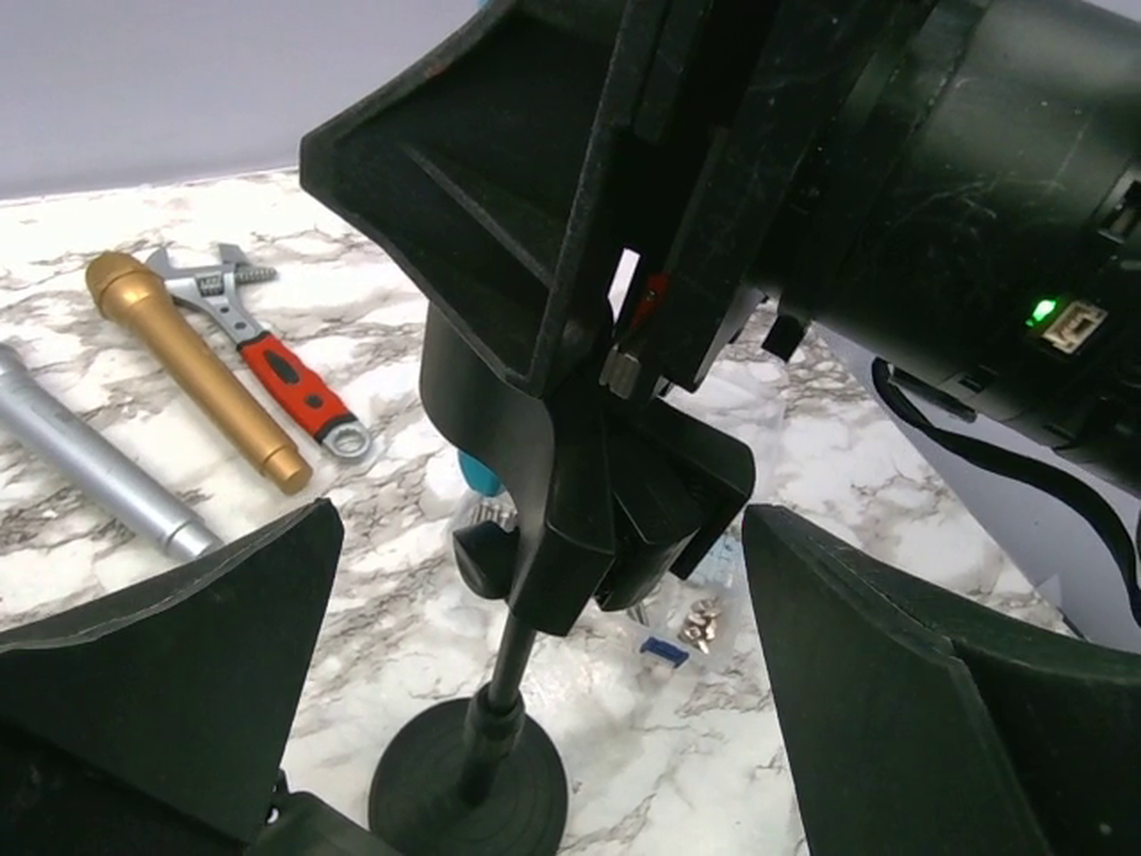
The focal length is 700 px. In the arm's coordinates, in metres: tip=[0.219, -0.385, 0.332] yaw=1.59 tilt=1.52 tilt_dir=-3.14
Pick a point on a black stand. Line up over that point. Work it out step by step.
Black stand: pixel (469, 780)
Spot straight below the gripper: (545, 524)
Gap right in the image ≈ 0.012 m (measured parallel to the ground, though from here the point appears left of the landing spot)
Gap up in the image ≈ -0.003 m
Image right, in the arm's axes = (cos(yaw), sin(yaw)) = (cos(1.59), sin(1.59)) = (-0.019, 1.000)
Image up, in the arm's axes = (-sin(yaw), cos(yaw)) = (-1.000, -0.019)
Move = gap right * image right + gap up * image up = 0.012 * (-0.019, 1.000) + (-0.003) * (-1.000, -0.019) = (0.003, 0.012) m
Target = tip + move = (0.219, -0.385) + (0.003, 0.012) = (0.222, -0.373) m
Distance to move = sqrt(0.003^2 + 0.012^2) = 0.012 m
Lined up before the move (within 0.02 m)? 0.012 < 0.02, so yes
